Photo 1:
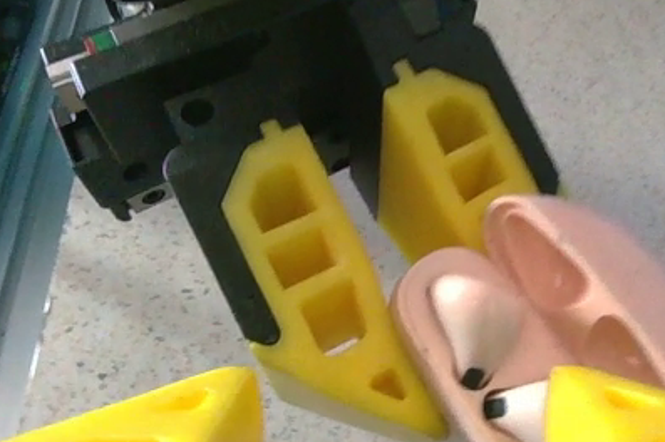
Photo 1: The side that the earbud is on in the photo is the right.
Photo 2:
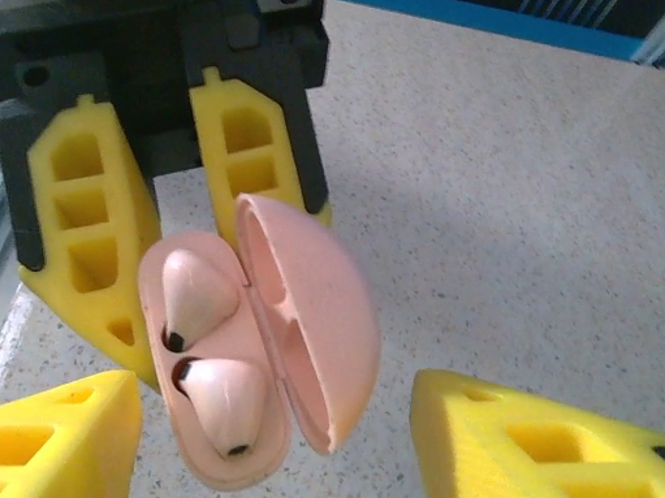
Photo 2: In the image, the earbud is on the left.
